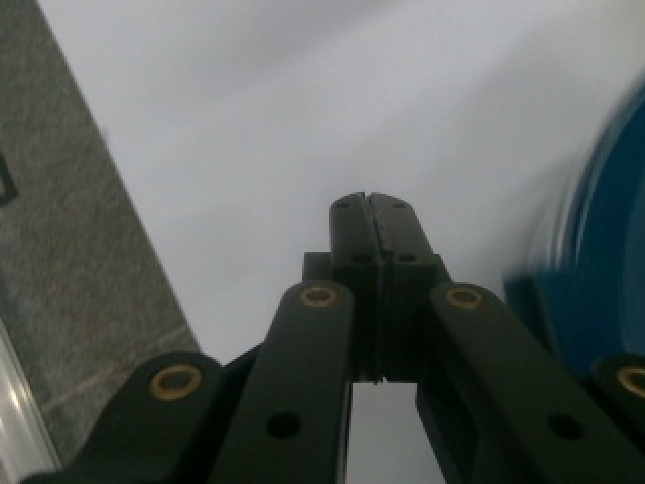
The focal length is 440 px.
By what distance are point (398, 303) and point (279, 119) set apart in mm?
101

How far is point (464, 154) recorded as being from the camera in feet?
0.51

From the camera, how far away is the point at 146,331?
0.82m

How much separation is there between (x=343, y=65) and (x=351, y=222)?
0.290ft

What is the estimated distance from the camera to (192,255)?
15.7 centimetres

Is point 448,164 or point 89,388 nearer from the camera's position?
point 448,164

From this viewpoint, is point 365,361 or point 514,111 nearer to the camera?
point 365,361

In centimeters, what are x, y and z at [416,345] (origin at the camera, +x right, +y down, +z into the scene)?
(1.8, 2.0, 8.5)

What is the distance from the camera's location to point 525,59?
16.1 cm

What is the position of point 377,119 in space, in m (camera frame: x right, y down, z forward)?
(0.021, -0.045, 0.160)

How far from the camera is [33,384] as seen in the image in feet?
2.68

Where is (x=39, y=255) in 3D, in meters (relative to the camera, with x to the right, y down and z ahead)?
(-0.544, 0.025, 0.849)

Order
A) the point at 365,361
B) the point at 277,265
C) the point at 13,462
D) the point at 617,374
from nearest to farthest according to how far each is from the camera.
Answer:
the point at 617,374
the point at 365,361
the point at 277,265
the point at 13,462

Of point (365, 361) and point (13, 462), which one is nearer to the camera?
point (365, 361)

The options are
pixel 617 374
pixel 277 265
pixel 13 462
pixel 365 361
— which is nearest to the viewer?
pixel 617 374

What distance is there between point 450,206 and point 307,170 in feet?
0.17

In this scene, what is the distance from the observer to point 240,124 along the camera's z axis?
0.16 metres

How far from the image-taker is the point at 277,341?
6.6 centimetres

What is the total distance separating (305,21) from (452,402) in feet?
0.50

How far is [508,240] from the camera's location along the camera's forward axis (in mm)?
150

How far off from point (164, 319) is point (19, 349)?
0.28 metres

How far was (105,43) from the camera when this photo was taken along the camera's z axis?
17.4 centimetres

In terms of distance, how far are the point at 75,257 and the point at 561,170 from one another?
89.0cm
